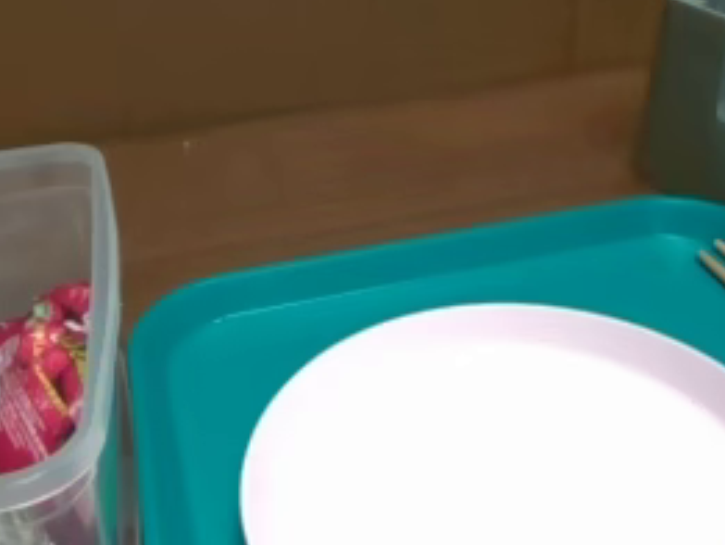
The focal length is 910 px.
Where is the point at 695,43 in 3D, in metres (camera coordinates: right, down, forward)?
(0.167, -0.116, 0.464)

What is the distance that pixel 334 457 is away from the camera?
1.045 feet

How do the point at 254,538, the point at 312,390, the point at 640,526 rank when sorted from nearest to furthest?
the point at 254,538
the point at 640,526
the point at 312,390

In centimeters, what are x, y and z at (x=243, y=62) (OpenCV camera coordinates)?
(-8.0, -14.0, 59.3)

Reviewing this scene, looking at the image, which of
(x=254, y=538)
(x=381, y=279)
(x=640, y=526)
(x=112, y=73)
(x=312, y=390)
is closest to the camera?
(x=254, y=538)

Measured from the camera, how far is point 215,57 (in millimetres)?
588

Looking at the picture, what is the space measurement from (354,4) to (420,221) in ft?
0.605

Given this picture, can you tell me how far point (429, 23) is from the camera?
2.004 ft

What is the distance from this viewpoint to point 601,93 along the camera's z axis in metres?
0.623

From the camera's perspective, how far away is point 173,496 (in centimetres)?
31.6

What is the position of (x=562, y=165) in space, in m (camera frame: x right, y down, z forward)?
(0.116, -0.063, 0.537)

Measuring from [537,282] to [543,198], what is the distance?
92mm

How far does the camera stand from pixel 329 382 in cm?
33.7

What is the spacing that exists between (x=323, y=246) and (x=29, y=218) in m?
0.172

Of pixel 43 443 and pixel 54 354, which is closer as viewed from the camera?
pixel 43 443

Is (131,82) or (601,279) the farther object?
(131,82)

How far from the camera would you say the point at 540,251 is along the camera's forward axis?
444 millimetres

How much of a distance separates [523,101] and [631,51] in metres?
0.106

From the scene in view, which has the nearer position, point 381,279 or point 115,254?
point 115,254

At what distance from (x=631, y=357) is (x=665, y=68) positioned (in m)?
0.210

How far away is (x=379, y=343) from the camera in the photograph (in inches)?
13.81

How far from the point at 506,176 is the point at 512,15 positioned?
15.6 centimetres

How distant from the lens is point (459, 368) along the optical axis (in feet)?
1.163
